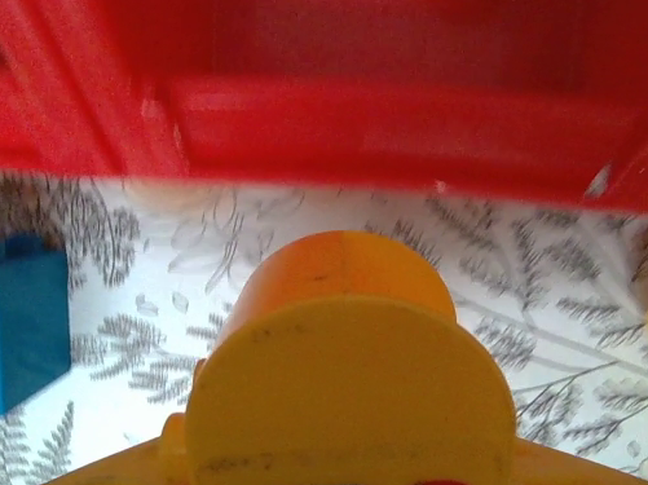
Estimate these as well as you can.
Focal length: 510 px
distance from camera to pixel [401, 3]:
0.135 m
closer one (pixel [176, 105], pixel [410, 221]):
pixel [176, 105]
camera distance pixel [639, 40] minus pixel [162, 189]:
-0.040 m
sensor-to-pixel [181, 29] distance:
0.114 m
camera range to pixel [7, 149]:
0.114 m
